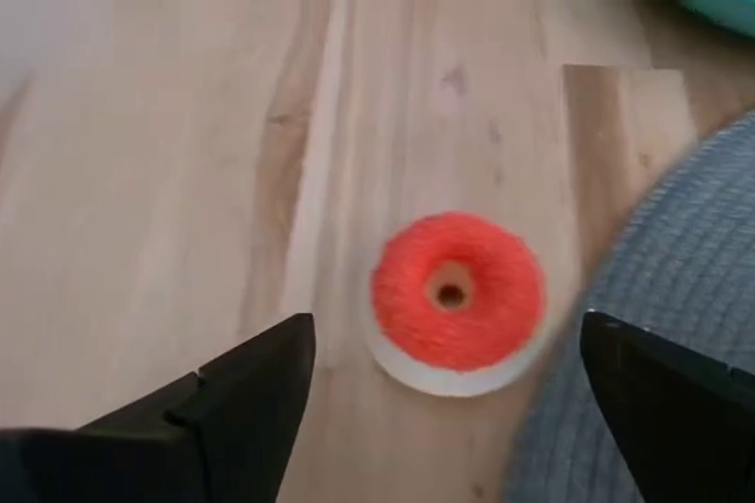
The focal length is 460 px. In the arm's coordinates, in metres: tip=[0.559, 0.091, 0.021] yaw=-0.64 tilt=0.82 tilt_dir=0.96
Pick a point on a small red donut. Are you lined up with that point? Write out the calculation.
Small red donut: at (456, 302)
Where the gripper would land if lowered straight down: (452, 330)
Gap right in the picture ≈ 0.001 m
Gap up in the picture ≈ 0.008 m
Picture right, in the arm's axes = (cos(yaw), sin(yaw)) = (cos(-0.64), sin(-0.64)) = (0.802, -0.597)
Picture up, in the arm's axes = (-sin(yaw), cos(yaw)) = (0.597, 0.802)
Move = gap right × picture right + gap up × picture up = 0.001 × (0.802, -0.597) + 0.008 × (0.597, 0.802) = (0.006, 0.006) m
Goal = tip + move = (0.559, 0.091) + (0.006, 0.006) = (0.565, 0.097) m
Length of the move = √(0.006² + 0.006²) = 0.008 m
Lined up (within 0.02 m)? 0.008 < 0.02, so yes
